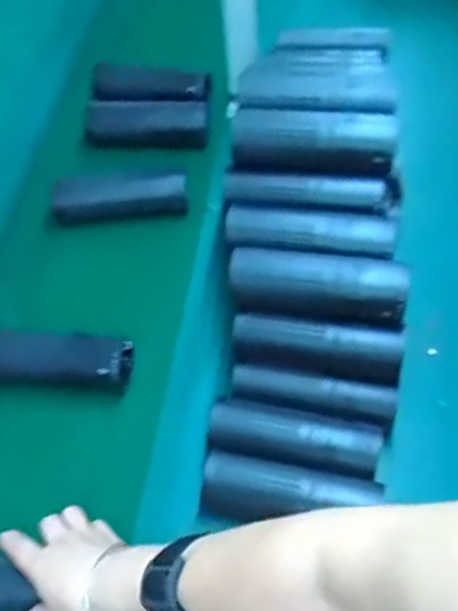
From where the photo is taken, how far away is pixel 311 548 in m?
0.349

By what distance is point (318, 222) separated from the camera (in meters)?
0.672

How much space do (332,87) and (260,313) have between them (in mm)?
239

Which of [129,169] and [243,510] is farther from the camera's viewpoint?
[129,169]

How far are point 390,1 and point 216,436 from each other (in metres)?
0.888

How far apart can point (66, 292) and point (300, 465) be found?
37.7 cm

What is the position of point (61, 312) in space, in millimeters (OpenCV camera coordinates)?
(-197, 9, 838)

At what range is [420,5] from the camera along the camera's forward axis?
3.814 feet

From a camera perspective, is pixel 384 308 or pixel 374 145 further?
pixel 374 145

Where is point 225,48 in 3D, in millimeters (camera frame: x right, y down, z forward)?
(-3, -341, 945)

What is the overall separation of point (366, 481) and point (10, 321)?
45.7cm

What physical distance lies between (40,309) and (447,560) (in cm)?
62.6

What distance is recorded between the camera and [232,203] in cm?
69.6

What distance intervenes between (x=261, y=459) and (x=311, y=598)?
27.1 centimetres

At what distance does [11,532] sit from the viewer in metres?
0.600

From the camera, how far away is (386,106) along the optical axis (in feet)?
2.249

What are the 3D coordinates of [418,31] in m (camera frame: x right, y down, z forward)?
(0.315, -0.453, 1.152)

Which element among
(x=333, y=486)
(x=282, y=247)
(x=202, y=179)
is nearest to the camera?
(x=333, y=486)

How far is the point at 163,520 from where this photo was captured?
66.0cm

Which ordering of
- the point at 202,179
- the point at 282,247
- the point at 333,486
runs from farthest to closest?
the point at 202,179 > the point at 282,247 > the point at 333,486

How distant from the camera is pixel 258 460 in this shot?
62.8 cm

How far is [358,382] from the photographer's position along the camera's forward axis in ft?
2.148
